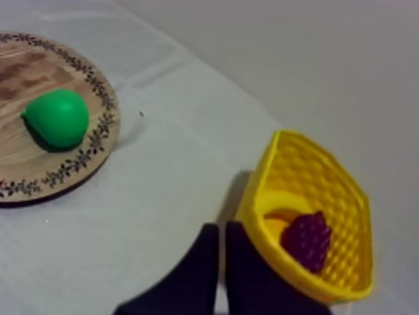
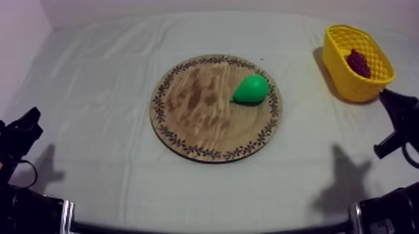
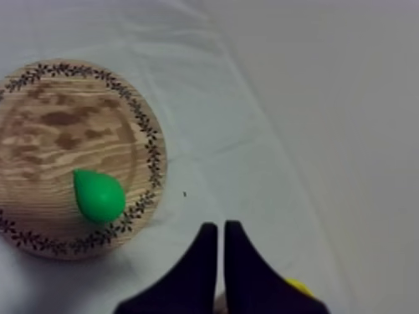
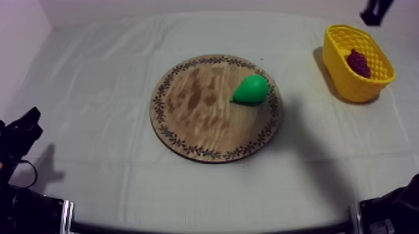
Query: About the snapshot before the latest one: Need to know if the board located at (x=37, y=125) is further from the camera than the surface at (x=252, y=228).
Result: nope
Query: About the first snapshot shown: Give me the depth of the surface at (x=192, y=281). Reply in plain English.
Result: Depth: 7.7 cm.
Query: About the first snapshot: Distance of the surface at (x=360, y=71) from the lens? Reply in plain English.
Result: Approximately 56.3 cm.
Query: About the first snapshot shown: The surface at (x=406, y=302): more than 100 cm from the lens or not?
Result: nope
